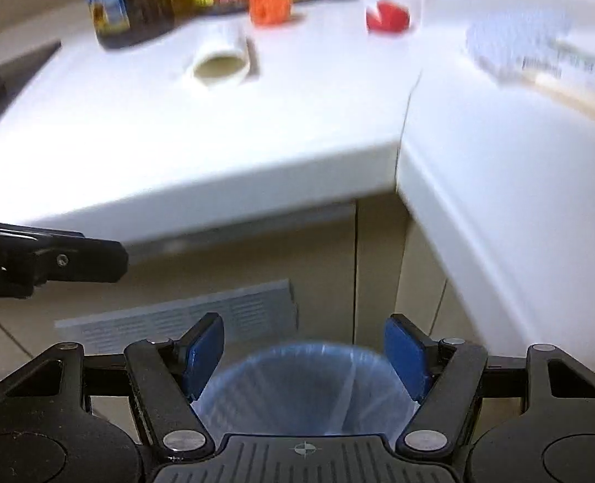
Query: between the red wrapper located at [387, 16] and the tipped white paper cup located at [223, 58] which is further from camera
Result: The red wrapper.
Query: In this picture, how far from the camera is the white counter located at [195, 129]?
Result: The white counter located at [195, 129] sits about 28.3 cm away.
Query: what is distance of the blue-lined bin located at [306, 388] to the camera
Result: The blue-lined bin located at [306, 388] sits about 44.4 cm away.
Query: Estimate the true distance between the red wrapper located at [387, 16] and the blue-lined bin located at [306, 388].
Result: 40.9 cm
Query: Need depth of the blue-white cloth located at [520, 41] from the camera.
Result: It's 31.0 cm away.
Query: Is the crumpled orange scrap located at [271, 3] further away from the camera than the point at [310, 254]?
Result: yes
